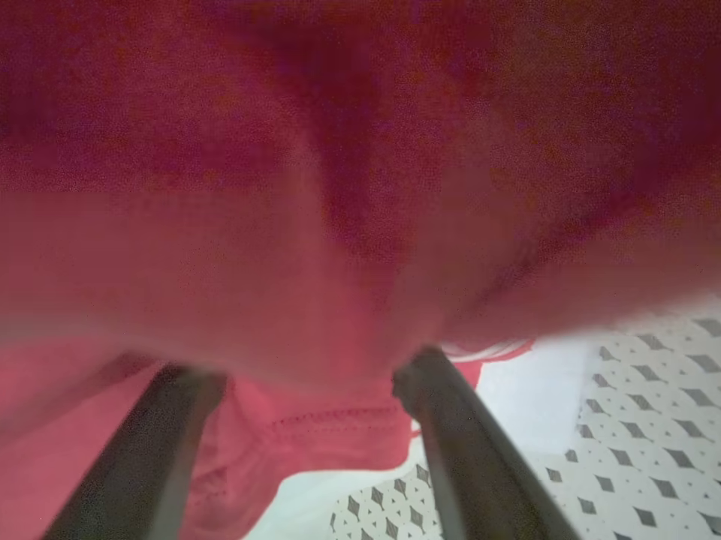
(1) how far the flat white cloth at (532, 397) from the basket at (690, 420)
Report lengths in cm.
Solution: 5.2 cm
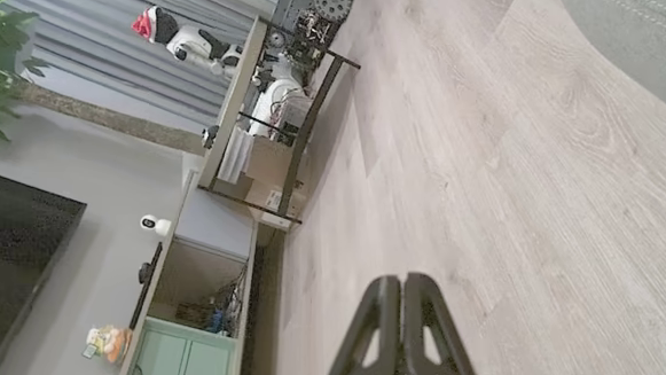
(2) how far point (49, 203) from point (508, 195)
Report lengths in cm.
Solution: 219.0 cm
